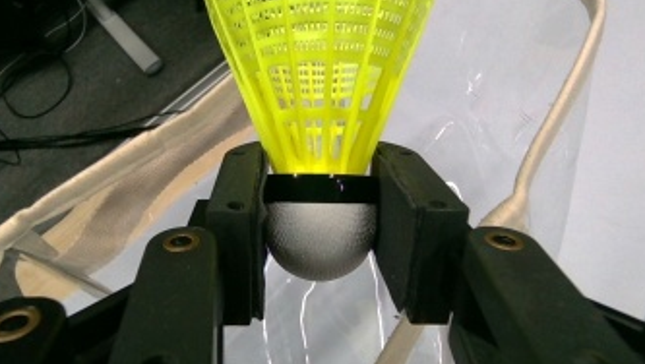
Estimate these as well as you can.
- Depth to pixel (179,22), please. I need it in metres. A rough figure will do. Answer in a sentence.
- Pixel (179,22) appears at a camera distance of 1.5 m.
- how far apart pixel (212,53) and pixel (179,22)
I need it in metres. A rough figure will do. Answer in a sentence.
- Pixel (212,53) and pixel (179,22) are 0.2 m apart.
- Pixel (212,53) — depth in metres? A rough figure will do. Answer in a sentence.
- The photo places pixel (212,53) at a depth of 1.4 m.
- From where the camera is, is pixel (132,78) the more distant one compared to pixel (283,285)?
- Yes.
- camera to pixel (144,74) distance pls
I need it in metres. A rough figure will do. Answer in a sentence.
- The photo places pixel (144,74) at a depth of 1.4 m.
- which is nearer, pixel (401,355) or pixel (99,175)
Answer in a sentence.
- Of pixel (401,355) and pixel (99,175), the shallower in depth is pixel (401,355).
